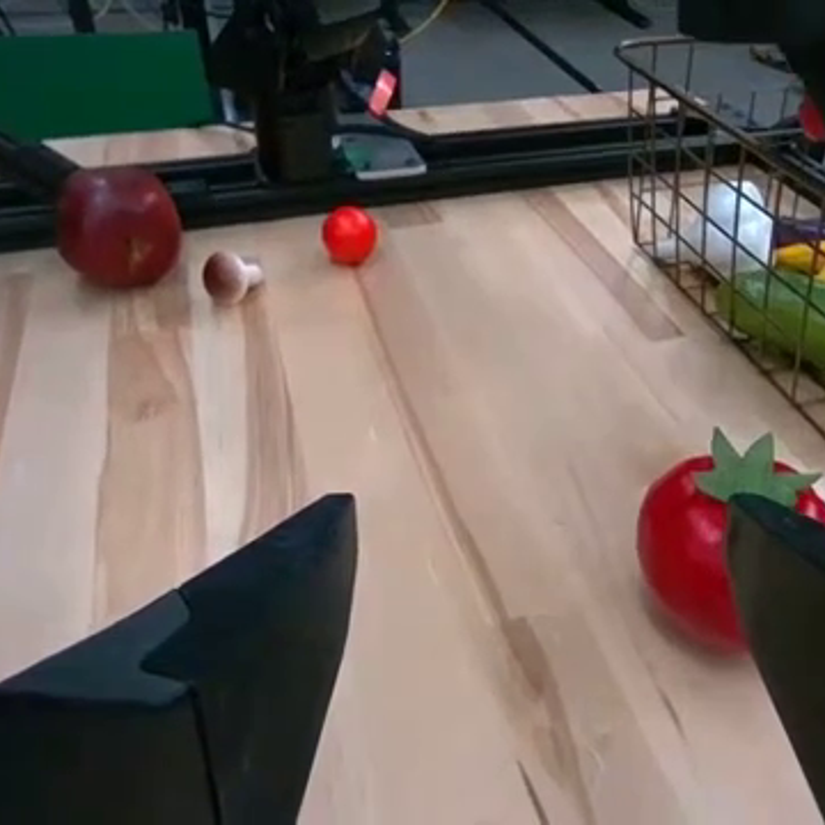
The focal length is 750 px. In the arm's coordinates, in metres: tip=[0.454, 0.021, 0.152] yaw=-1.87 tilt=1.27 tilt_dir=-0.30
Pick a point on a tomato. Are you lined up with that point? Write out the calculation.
Tomato: at (684, 514)
Where the gripper would land if lowered vertically: below the picture
Offset right in the picture ≈ 0.056 m
Offset up in the picture ≈ 0.099 m
Picture right, in the arm's axes = (cos(yaw), sin(yaw)) = (cos(-1.87), sin(-1.87)) = (-0.295, -0.956)
Picture up, in the arm's axes = (-sin(yaw), cos(yaw)) = (0.956, -0.295)
Move = offset right * picture right + offset up * picture up = 0.056 * (-0.295, -0.956) + 0.099 * (0.956, -0.295) = (0.078, -0.083) m
Target = tip + move = (0.454, 0.021) + (0.078, -0.083) = (0.532, -0.062) m
Length of the move = sqrt(0.078^2 + (-0.083)^2) = 0.114 m
Lined up (within 0.02 m)? 0.114 >= 0.02, so no
